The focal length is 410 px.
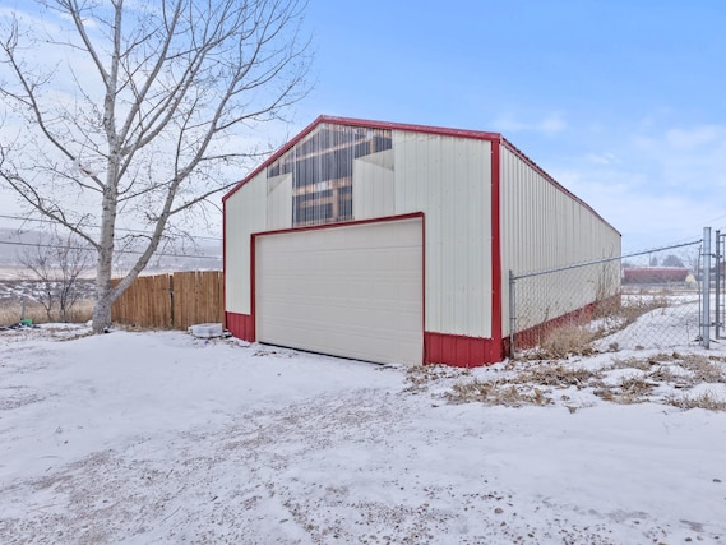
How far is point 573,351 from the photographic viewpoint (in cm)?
517

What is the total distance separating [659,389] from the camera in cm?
342

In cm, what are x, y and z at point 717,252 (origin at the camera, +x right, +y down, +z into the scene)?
(433, -25, 485)

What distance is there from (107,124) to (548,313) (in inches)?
454

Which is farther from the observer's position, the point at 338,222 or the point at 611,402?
the point at 338,222

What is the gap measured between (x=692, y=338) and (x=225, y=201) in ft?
30.8

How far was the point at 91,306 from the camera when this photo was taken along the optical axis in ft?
60.4

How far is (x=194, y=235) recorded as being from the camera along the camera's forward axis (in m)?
12.4

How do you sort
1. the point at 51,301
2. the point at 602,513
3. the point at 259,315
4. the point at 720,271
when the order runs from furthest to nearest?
the point at 51,301 > the point at 259,315 > the point at 720,271 > the point at 602,513

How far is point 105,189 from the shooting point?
10.9 meters

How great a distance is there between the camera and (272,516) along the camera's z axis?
6.90 feet

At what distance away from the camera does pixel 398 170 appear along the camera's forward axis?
641cm

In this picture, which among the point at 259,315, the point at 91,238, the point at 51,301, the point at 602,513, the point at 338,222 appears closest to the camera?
the point at 602,513

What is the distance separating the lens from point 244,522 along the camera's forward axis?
6.83 ft

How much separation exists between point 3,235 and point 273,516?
24327mm

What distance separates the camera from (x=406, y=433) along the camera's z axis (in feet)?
10.4

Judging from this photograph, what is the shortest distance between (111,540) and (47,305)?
1833cm

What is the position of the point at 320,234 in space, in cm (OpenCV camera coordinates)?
(-78, -72, 773)

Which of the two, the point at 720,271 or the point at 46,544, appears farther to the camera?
the point at 720,271

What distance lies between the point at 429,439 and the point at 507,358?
9.84 feet

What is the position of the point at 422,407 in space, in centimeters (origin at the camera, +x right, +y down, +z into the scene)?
(57, 128, 387)

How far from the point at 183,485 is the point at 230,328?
7628mm

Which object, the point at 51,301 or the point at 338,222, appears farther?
the point at 51,301
